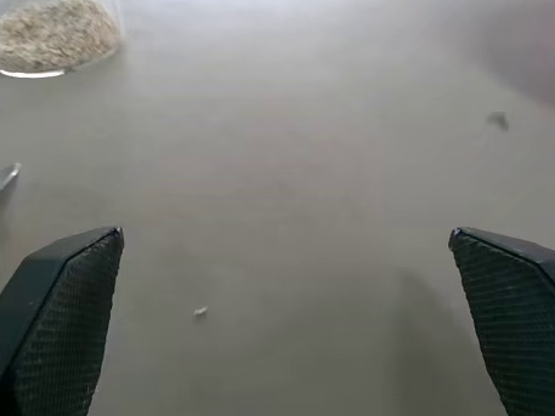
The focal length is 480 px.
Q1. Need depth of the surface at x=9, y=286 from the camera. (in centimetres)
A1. Approximately 6.7 cm

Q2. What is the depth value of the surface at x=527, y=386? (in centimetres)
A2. Approximately 7.7 cm

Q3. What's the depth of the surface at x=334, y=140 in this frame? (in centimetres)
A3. Approximately 16.0 cm

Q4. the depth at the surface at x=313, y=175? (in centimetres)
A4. Approximately 14.7 cm

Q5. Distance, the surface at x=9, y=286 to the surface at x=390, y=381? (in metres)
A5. Approximately 0.070 m

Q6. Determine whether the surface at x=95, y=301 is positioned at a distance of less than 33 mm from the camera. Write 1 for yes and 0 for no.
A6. 0

